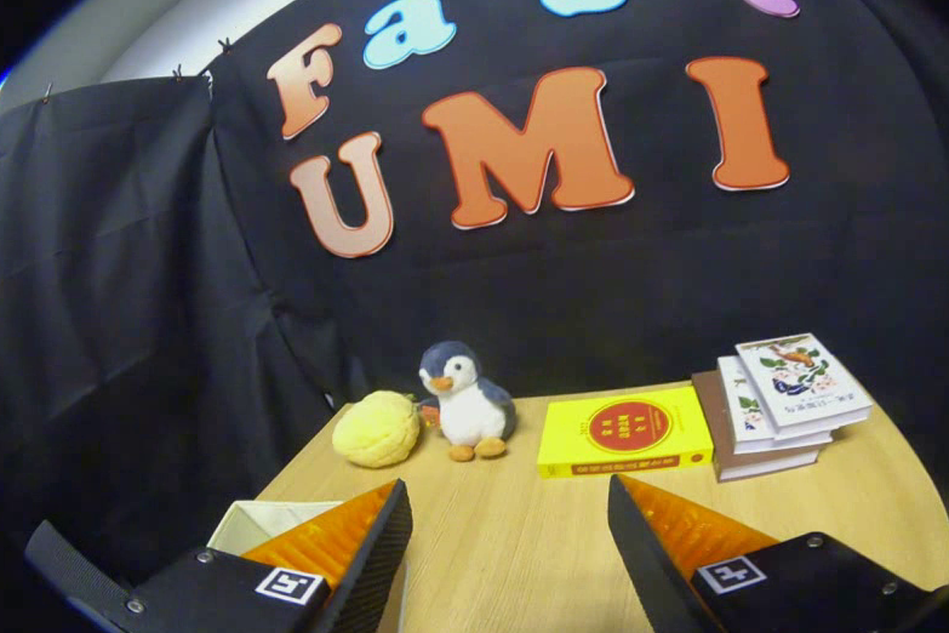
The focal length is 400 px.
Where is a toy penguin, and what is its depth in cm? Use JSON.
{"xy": [467, 401], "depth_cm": 64.8}
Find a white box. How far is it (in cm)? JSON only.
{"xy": [263, 525], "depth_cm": 37.8}
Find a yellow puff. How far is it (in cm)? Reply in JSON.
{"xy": [376, 429], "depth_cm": 65.1}
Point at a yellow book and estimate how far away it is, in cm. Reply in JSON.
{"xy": [624, 433], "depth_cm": 56.2}
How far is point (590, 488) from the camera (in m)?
0.515
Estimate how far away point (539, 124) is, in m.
0.657
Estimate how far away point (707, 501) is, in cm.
42.5
